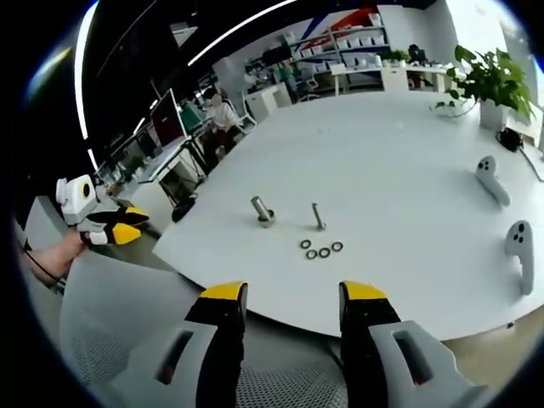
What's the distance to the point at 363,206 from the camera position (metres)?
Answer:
0.314 metres
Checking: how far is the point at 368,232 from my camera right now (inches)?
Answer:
10.7 inches
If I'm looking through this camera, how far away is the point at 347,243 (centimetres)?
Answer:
27.4 centimetres
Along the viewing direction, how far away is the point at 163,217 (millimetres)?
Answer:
1793 millimetres
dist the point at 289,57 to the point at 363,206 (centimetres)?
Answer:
400.9 centimetres
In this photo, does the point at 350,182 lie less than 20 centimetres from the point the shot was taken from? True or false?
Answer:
False
